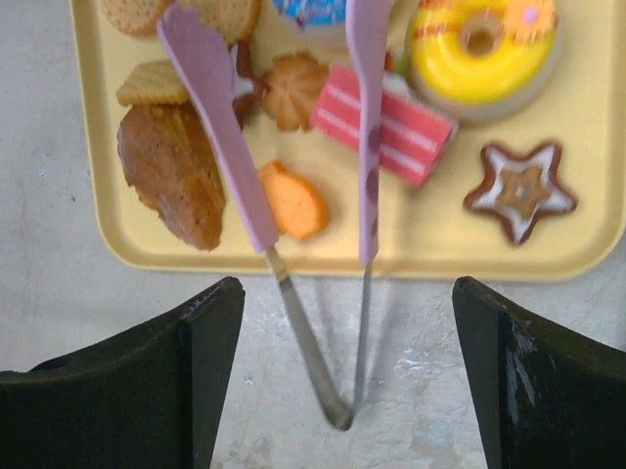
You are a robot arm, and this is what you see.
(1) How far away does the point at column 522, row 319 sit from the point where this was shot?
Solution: From the viewpoint of this photo, the point at column 522, row 319 is 9.2 cm away.
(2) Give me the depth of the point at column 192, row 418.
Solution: Seen from the camera, the point at column 192, row 418 lies at a depth of 10.6 cm.
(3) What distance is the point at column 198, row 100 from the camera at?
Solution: Looking through the camera, the point at column 198, row 100 is about 20.8 cm away.
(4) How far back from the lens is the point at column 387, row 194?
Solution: The distance between the lens and the point at column 387, row 194 is 22.8 cm.
